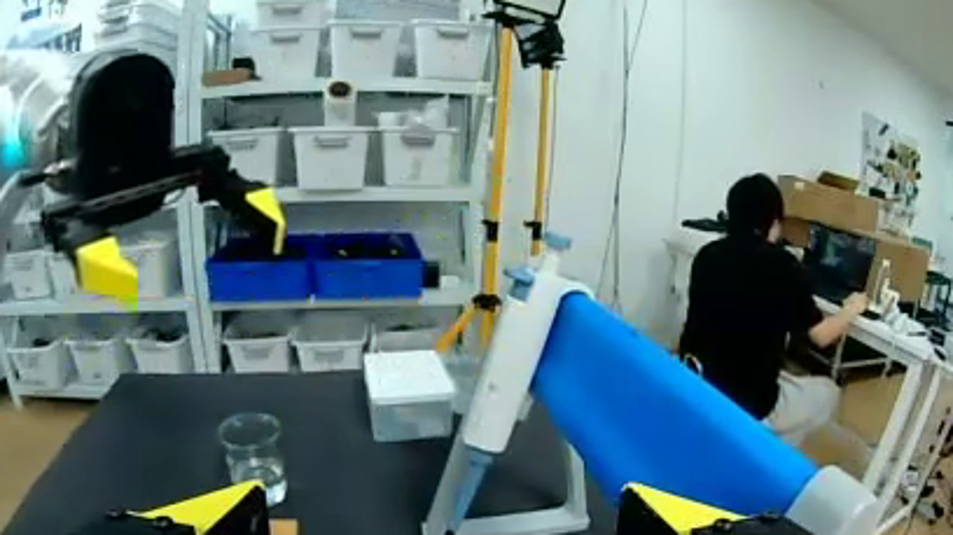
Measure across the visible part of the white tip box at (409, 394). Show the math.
Real size: about 10.8 cm
Opposite edges: (368, 399), (456, 390)
Size in pixels = sqrt((456 - 368)^2 + (399 - 390)^2) = 88 px
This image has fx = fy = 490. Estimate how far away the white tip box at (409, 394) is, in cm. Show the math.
Distance from the camera = focal length * real size / size in pixels = 490 * 10.8 / 88 = 60.1 cm
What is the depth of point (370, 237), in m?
2.32
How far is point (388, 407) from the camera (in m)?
0.58
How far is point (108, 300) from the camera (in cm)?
172.3
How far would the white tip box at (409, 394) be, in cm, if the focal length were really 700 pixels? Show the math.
Distance from the camera = focal length * real size / size in pixels = 700 * 10.8 / 88 = 85.9 cm
